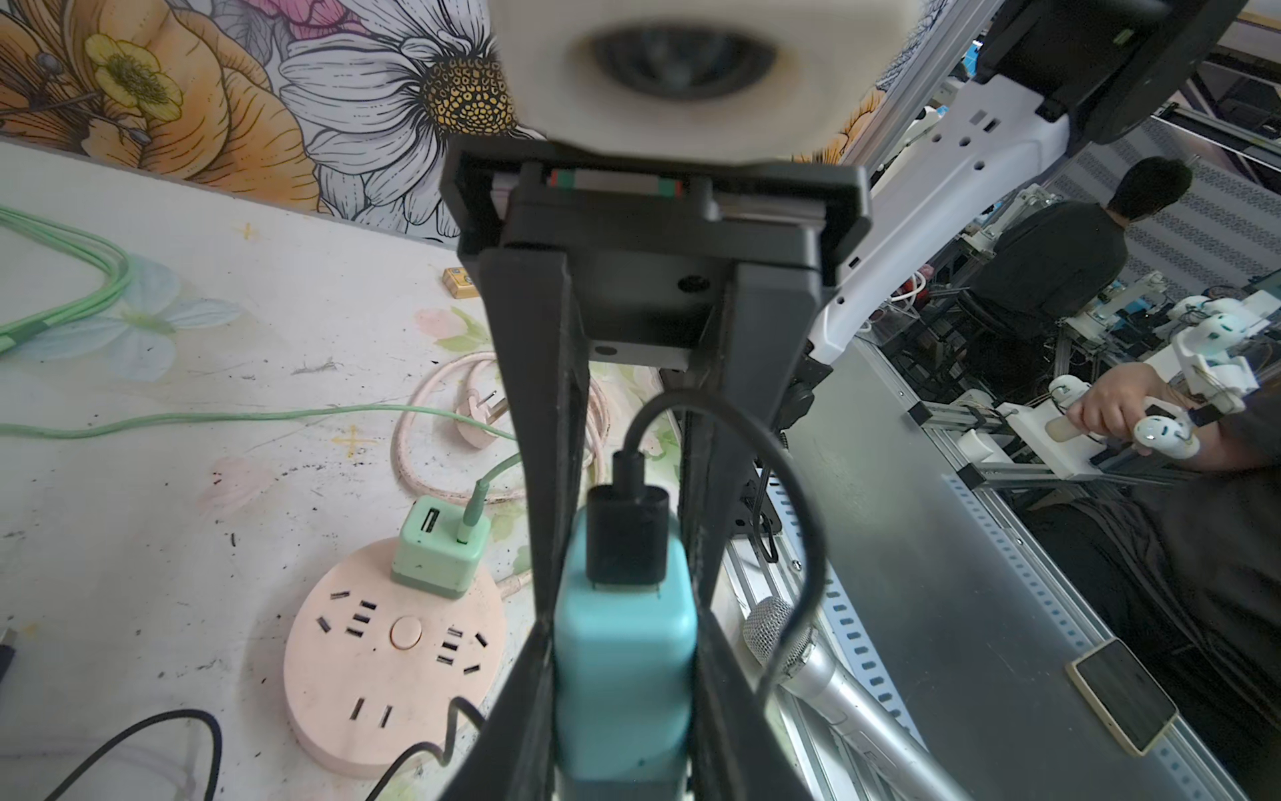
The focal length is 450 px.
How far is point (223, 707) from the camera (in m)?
0.21
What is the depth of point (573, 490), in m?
0.10
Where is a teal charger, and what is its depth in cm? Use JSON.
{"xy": [625, 666], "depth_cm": 7.7}
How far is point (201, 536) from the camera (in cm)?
24.3
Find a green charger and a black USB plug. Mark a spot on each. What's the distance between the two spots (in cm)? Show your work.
Green charger: pixel (436, 547), depth ≈ 21.8 cm
Black USB plug: pixel (628, 533), depth ≈ 8.1 cm
Gap across the image ≈ 10.4 cm
Depth gap = 21.8 − 8.1 = 13.7 cm
Total distance = √(gap across the image² + depth gap²) = √(10.4² + 13.7²) = 17.2 cm
